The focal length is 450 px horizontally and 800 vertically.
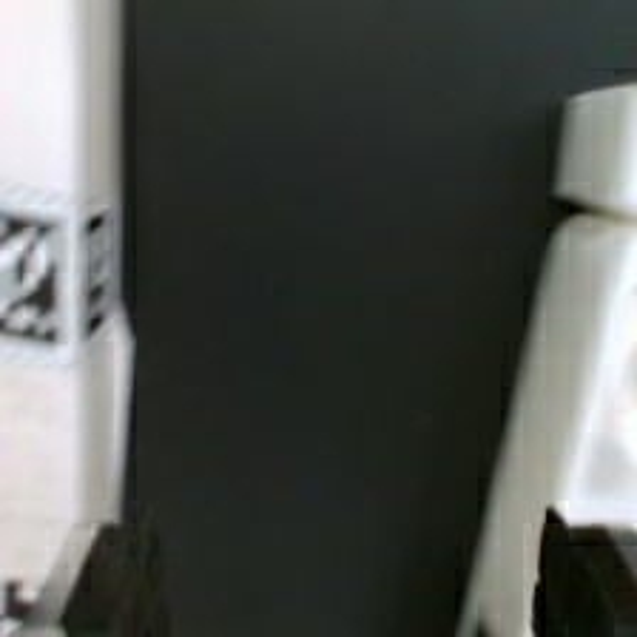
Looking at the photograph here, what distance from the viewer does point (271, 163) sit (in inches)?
5.98

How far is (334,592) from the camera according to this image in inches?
6.72

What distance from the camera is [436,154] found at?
158 mm

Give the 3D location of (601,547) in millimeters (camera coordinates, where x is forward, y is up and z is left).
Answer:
(73, -21, -45)

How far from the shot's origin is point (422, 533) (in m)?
0.172

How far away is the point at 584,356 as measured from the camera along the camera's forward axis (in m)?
0.157

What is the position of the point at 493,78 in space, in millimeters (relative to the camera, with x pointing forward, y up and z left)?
(157, 46, -59)

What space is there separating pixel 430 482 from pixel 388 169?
68 mm

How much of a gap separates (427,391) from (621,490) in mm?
76

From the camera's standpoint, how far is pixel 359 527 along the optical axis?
0.169 meters

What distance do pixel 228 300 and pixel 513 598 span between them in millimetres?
124

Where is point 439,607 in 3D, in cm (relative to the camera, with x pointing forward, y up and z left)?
(17.6, -6.5, -4.5)

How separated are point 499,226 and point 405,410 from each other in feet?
0.166

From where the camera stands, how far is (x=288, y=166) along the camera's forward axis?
0.153 m

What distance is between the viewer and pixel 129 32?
142 mm

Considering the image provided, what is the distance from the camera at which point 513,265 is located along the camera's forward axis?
0.540 feet

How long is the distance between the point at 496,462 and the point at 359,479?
0.053 m

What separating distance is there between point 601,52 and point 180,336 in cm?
15.9
